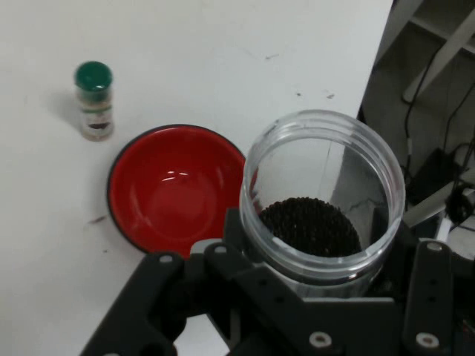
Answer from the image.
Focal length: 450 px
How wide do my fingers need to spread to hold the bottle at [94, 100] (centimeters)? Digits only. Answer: 3.5
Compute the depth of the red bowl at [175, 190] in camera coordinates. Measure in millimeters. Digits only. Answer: 517
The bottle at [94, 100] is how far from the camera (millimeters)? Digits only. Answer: 458
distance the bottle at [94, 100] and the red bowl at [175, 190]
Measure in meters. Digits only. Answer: 0.132
